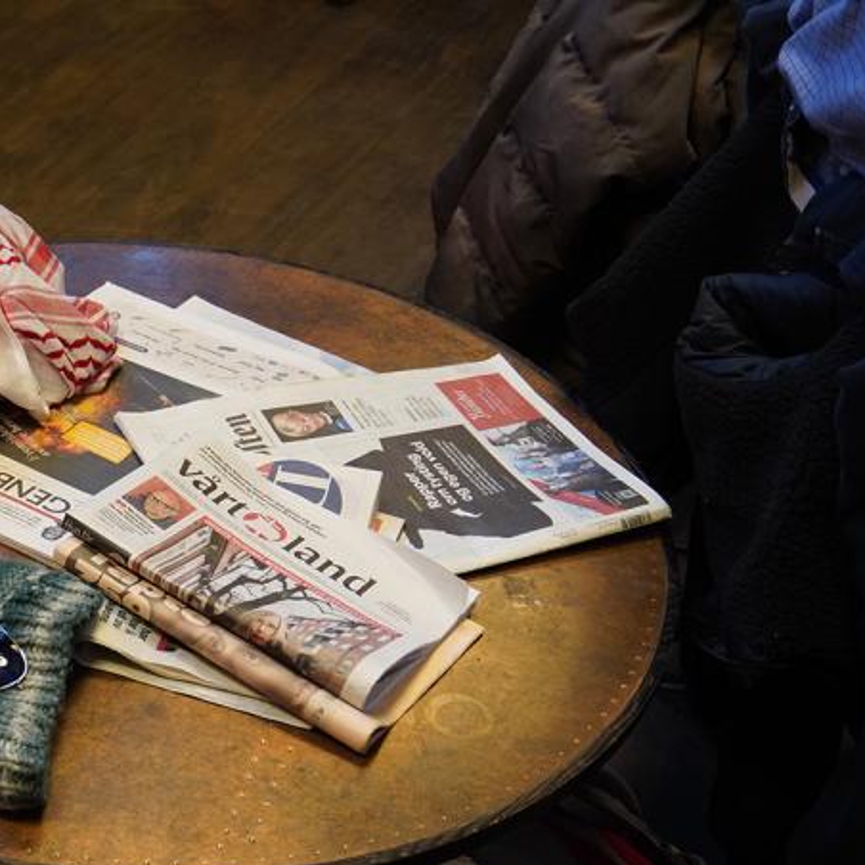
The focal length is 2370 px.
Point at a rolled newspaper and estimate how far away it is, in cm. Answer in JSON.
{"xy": [224, 647], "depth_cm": 166.7}
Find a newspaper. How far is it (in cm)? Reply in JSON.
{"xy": [433, 456], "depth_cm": 187.6}
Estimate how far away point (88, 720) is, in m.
1.654
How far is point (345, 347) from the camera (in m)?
2.022
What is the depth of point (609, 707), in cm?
168.9
